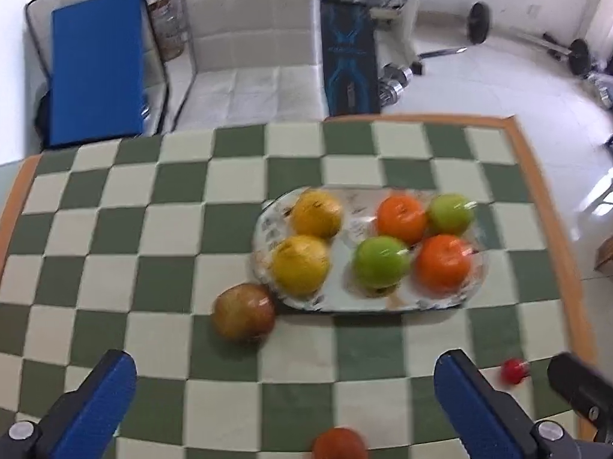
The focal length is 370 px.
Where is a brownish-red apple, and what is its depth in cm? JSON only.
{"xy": [244, 312], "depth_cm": 34.4}
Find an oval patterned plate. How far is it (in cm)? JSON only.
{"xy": [328, 303], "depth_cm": 38.4}
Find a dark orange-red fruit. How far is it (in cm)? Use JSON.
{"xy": [340, 453], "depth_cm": 28.8}
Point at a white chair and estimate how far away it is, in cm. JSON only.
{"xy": [248, 29], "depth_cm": 95.5}
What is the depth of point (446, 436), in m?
0.327
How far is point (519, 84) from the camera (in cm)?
167.6
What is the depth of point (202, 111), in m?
0.971
